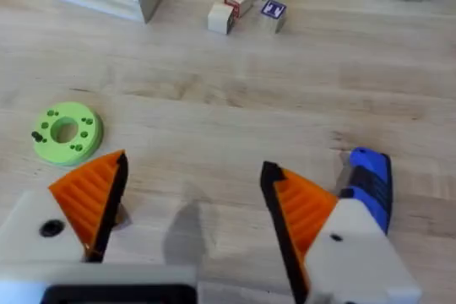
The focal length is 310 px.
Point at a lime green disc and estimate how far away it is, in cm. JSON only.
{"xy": [67, 129], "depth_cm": 42.4}
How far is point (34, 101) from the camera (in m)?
0.450
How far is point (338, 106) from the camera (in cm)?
41.4
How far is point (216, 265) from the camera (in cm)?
35.7
